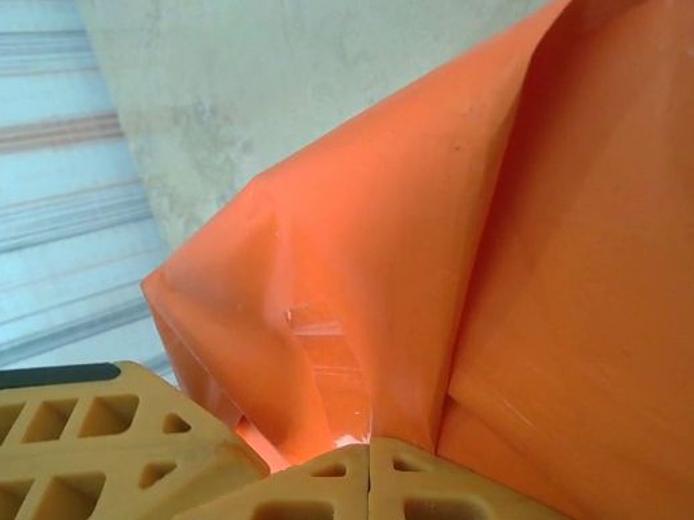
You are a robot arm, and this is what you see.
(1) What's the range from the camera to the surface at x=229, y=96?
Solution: 407 millimetres
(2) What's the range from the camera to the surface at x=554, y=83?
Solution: 53 millimetres
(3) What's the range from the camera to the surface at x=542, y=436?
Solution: 64 millimetres
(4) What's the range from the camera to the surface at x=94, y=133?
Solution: 654 millimetres
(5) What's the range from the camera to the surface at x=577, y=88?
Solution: 52 millimetres
